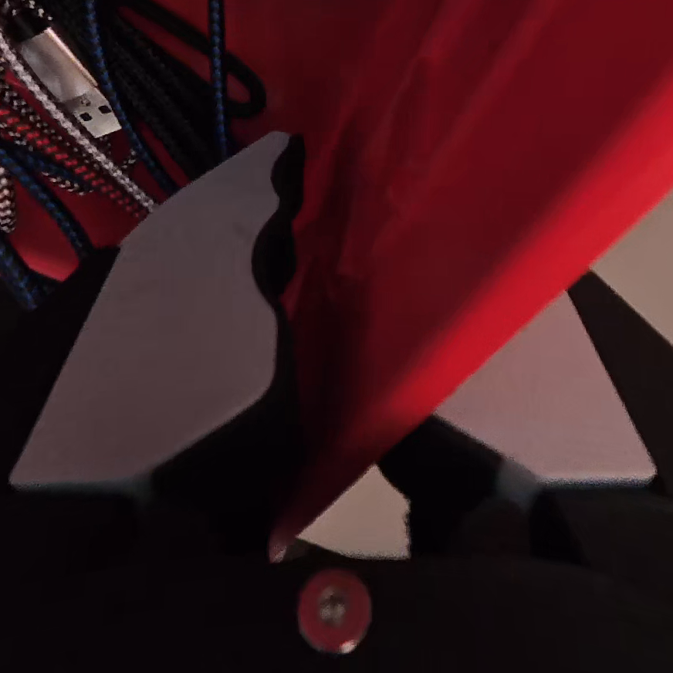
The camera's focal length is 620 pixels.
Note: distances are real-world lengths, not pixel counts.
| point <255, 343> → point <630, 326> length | 4.9 cm |
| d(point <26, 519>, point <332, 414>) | 3.9 cm |
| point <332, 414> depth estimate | 9.1 cm |
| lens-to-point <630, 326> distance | 8.3 cm |
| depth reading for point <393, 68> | 10.8 cm |
